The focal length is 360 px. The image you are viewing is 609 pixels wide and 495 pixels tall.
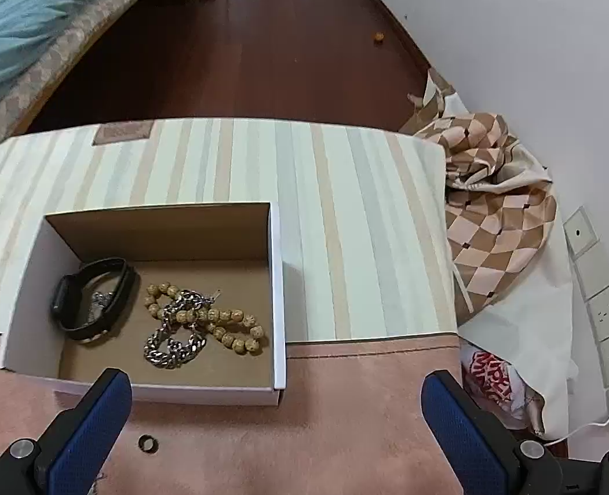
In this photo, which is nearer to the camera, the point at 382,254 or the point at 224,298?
the point at 224,298

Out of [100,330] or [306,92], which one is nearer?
[100,330]

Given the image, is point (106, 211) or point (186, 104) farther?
point (186, 104)

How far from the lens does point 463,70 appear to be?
99.0cm

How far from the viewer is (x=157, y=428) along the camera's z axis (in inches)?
8.20

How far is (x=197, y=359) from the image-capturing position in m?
0.24

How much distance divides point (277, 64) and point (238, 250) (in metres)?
1.23

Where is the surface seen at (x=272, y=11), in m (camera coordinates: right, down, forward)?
(-0.144, -1.257, 1.592)

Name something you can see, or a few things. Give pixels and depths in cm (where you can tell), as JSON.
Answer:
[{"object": "checked bag", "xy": [492, 201], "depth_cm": 65.5}, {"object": "beige bead bracelet", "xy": [232, 326]}, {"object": "white cardboard box", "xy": [279, 283], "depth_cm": 19.8}, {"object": "black band watch", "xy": [93, 300]}, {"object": "silver link chain", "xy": [170, 346]}]

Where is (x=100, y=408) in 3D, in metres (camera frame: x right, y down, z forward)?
(-0.053, 0.042, 0.076)

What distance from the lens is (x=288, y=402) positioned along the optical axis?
229 mm

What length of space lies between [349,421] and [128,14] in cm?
231.3

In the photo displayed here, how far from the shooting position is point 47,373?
7.82 inches

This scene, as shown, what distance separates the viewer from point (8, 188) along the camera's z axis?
1.025 feet

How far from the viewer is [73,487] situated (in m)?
0.06

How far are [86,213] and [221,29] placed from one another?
1602 mm

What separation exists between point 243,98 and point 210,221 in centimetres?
102.0

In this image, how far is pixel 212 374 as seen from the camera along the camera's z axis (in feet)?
0.76
